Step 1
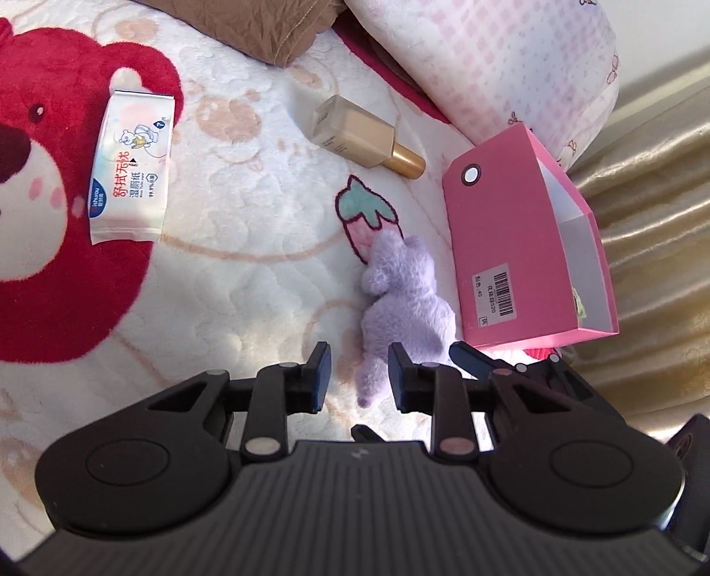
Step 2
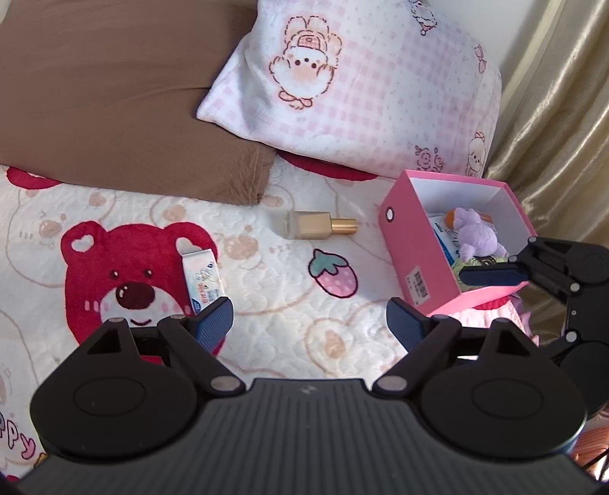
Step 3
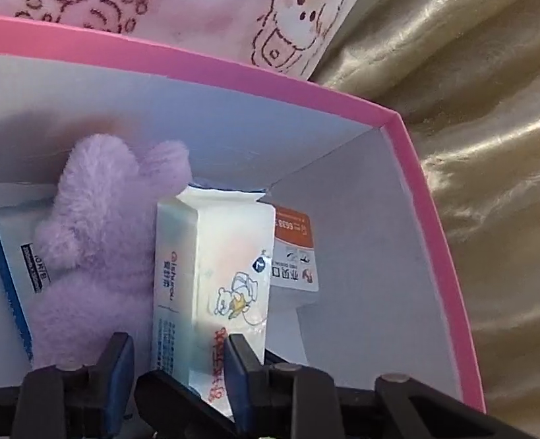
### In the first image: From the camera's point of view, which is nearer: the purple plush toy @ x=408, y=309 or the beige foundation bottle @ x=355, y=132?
the purple plush toy

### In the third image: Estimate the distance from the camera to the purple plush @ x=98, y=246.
about 15.7 centimeters

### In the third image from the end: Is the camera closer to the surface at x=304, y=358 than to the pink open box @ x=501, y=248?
yes

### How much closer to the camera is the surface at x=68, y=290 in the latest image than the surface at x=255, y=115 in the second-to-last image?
21.0 centimeters

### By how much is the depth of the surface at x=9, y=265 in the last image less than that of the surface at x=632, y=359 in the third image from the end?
37.0 centimeters

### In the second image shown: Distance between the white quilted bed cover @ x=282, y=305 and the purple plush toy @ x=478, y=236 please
about 31.5 centimeters

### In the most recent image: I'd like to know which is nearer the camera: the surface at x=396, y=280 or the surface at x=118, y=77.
the surface at x=118, y=77

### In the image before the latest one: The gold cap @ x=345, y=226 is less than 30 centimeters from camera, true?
no

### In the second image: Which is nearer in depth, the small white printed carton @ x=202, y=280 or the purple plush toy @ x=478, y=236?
the small white printed carton

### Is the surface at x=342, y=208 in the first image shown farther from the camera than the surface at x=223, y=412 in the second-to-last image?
yes

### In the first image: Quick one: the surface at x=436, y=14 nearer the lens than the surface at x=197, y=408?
no

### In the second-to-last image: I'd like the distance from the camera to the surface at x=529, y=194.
about 62.8 centimeters

